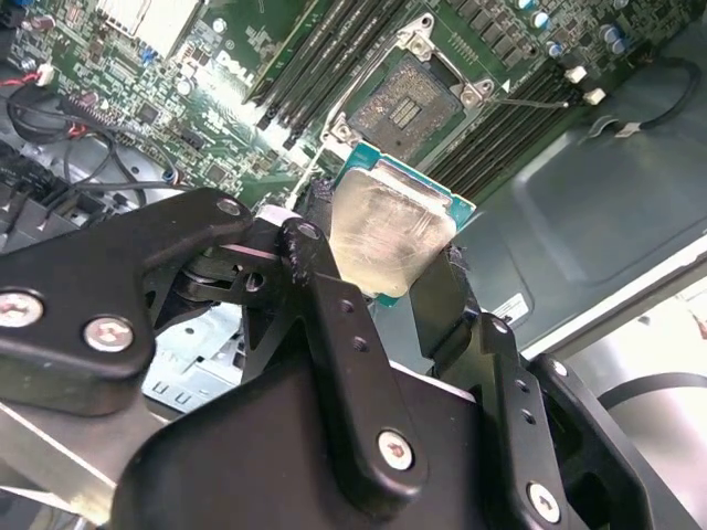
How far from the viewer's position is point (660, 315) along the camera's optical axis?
36.9cm

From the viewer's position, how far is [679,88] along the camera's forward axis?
23.6cm

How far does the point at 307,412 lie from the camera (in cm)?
6.9

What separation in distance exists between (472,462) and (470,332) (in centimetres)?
4.8

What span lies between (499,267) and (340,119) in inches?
5.56

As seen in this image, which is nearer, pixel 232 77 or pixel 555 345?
pixel 555 345

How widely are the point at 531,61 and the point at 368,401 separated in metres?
0.27

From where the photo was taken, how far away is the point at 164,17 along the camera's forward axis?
253 millimetres

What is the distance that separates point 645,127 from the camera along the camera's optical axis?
0.801ft

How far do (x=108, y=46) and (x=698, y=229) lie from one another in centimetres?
33.5

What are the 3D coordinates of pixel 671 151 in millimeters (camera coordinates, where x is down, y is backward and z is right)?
(-57, -223, 164)

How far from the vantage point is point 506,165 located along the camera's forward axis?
309mm

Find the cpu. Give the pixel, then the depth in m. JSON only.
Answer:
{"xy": [389, 226], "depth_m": 0.144}

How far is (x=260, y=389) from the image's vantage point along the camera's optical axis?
0.227 feet

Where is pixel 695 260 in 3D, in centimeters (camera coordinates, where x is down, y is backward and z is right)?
(-0.1, -17.6, 14.0)

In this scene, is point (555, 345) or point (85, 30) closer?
point (555, 345)

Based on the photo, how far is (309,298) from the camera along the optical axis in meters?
0.09

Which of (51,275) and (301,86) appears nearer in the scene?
(51,275)
